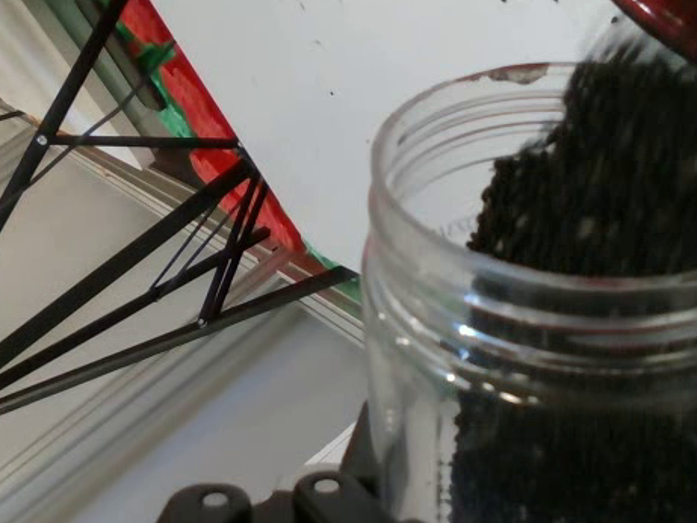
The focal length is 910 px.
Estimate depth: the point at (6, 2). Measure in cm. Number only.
130.4
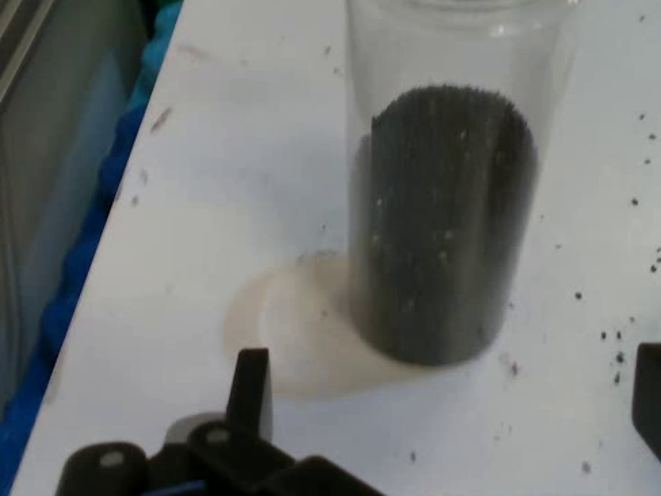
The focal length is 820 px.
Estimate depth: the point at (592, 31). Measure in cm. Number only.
44.6
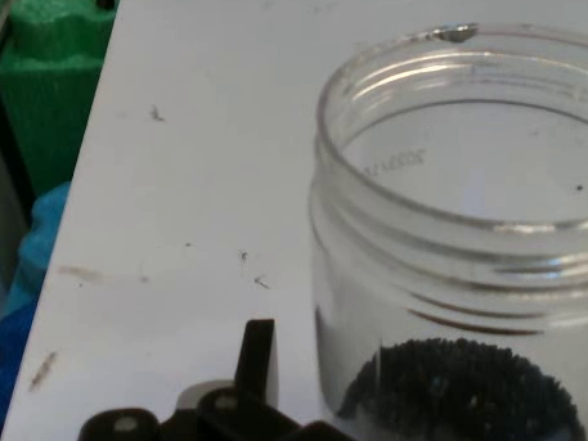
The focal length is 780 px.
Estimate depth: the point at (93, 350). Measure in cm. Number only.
32.5
